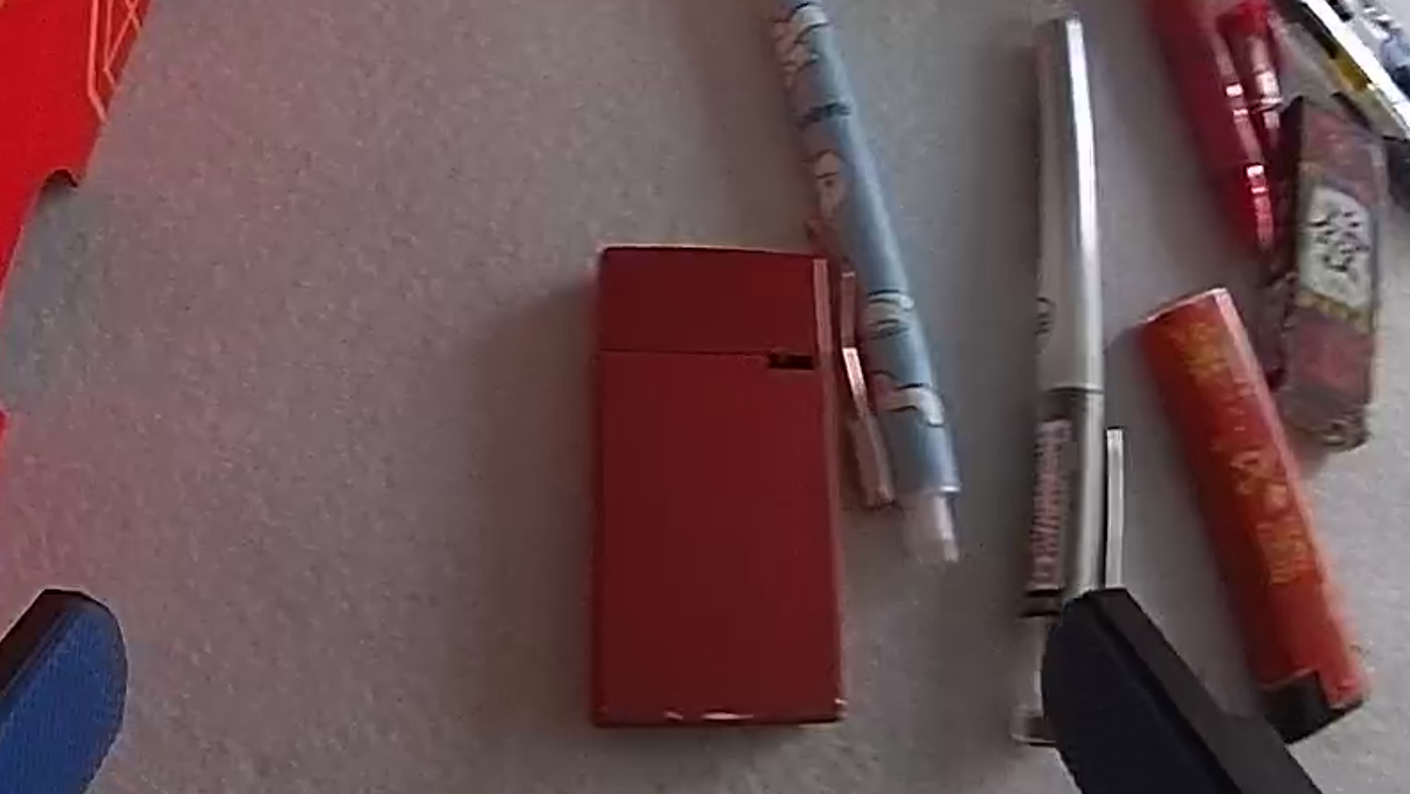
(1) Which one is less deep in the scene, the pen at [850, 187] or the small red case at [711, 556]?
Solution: Looks like the small red case.
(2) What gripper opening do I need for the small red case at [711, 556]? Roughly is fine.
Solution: About 3 cm, judging by the image.
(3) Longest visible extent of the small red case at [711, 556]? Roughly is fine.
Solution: Estimated 7 cm.
